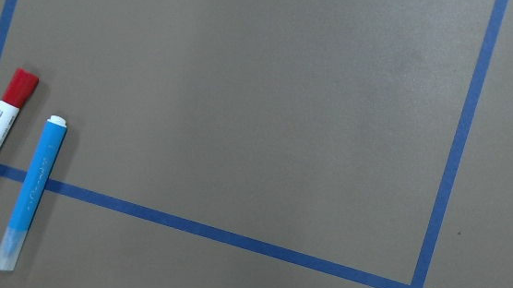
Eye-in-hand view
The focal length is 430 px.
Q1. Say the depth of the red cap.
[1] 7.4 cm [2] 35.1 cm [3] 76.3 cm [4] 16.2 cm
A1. 2

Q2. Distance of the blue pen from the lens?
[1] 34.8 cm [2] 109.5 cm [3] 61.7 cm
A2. 1

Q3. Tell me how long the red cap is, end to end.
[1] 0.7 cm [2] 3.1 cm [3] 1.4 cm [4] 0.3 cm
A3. 2

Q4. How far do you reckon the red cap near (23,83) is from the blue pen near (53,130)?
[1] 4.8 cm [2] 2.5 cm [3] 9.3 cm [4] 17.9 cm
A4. 1

